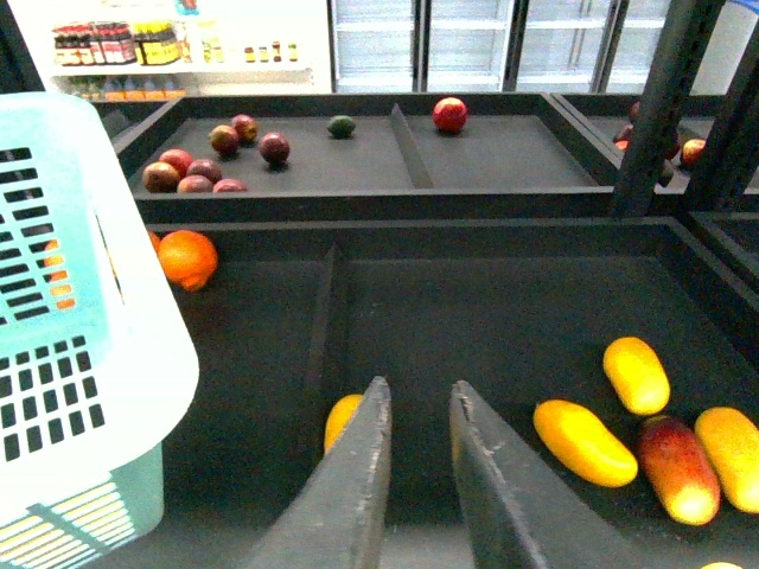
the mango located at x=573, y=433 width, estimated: 0.061 meters
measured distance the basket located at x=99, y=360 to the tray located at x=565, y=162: 1.176 meters
